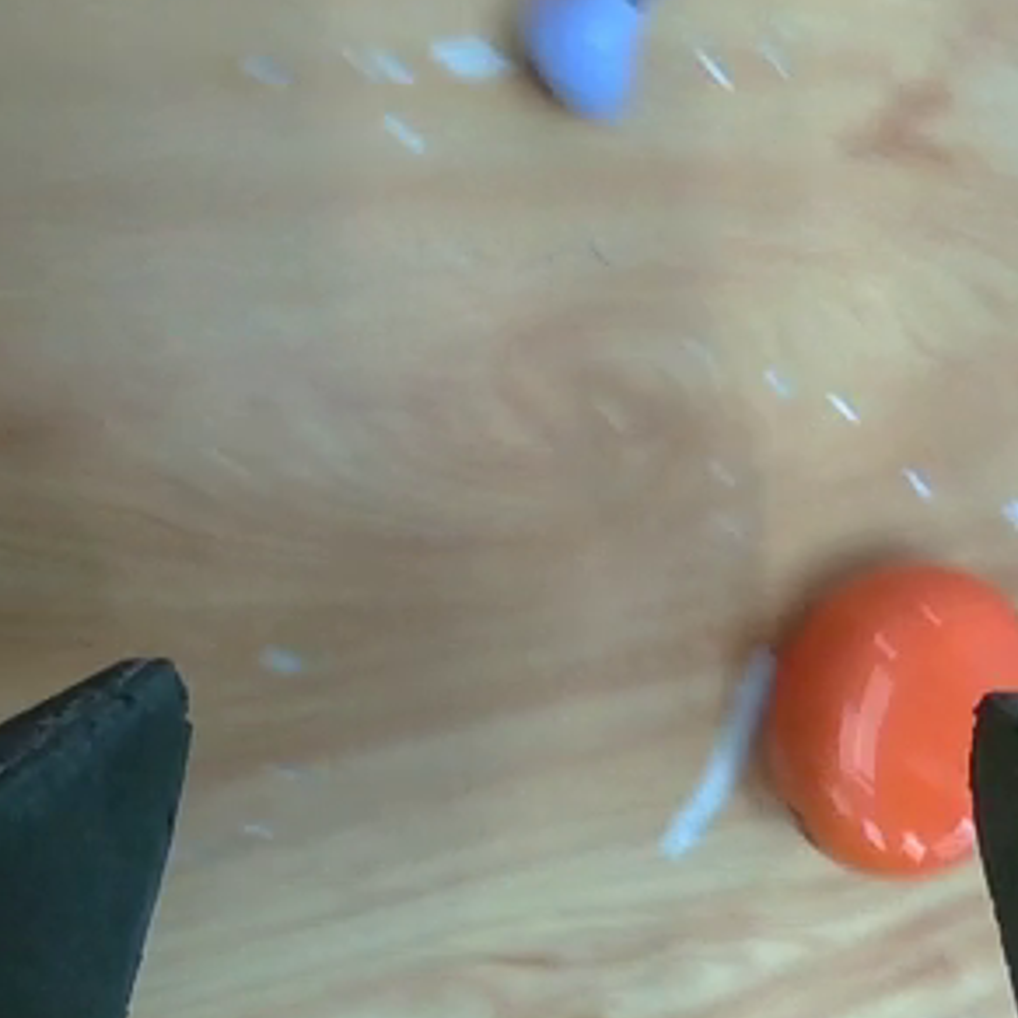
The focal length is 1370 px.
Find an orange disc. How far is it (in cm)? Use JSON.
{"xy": [904, 711], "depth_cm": 19.9}
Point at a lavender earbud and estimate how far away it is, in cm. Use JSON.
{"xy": [606, 12], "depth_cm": 16.7}
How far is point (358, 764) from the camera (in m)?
0.18
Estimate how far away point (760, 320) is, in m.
0.20
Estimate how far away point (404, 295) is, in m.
0.17
